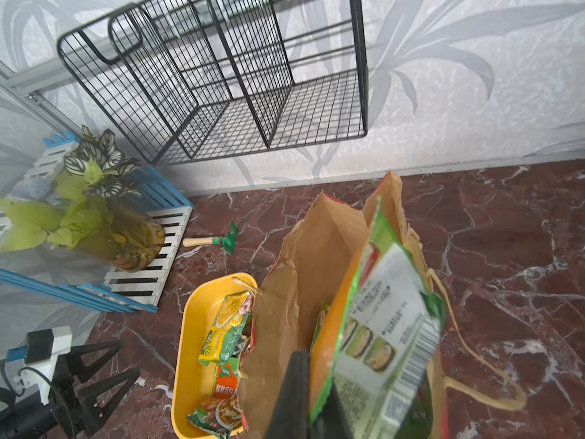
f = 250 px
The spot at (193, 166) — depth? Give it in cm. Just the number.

74.3

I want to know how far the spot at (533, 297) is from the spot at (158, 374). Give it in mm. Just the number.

711

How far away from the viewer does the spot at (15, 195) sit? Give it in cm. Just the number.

46.8

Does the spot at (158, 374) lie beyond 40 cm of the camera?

yes

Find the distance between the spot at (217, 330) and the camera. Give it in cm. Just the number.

47.6

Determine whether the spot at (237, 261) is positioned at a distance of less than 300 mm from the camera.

no

